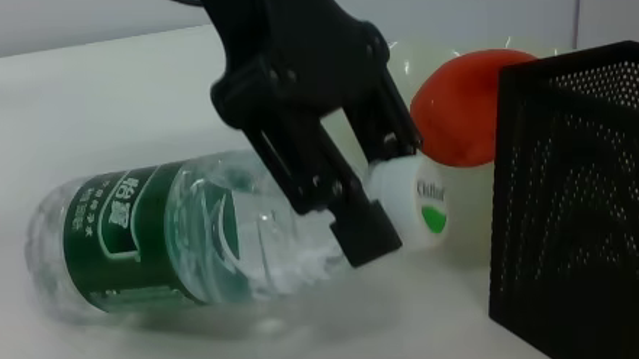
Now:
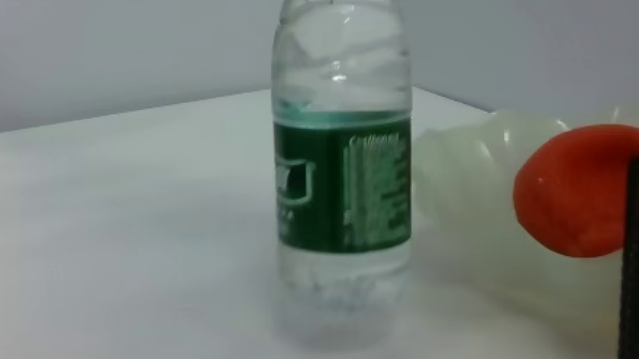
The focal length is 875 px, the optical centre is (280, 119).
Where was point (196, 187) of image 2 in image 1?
[107, 121]
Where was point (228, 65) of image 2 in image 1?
[141, 5]
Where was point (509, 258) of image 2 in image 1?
hidden
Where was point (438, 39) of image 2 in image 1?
out of view
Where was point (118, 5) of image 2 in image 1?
out of view
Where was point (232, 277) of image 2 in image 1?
hidden
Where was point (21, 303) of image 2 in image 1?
out of view
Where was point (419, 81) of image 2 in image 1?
hidden
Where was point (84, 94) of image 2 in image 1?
out of view
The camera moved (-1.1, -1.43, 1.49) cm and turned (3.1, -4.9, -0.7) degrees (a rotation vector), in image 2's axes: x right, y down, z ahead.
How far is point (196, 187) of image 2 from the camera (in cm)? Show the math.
In image 1: (107, 121)
Lens distortion: small
Without the rotation = (107, 121) rotated by (-3.1, 4.9, 0.7) degrees = (183, 166)
Shift in y = 166 - 187 = -21 px
Pixels from centre = 166 - 119 = 47 px
Depth = (focal length * move down - pixels from centre * move ahead) / shift = (875 * (-1.43) - 47 * 1.49) / (-21) = (-1251.25 - 70.03) / (-21) = -1321.28 / (-21) = 62.9 cm
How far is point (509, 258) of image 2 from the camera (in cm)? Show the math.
In image 1: hidden, so can't triangulate
Depth ≈ 43.7 cm
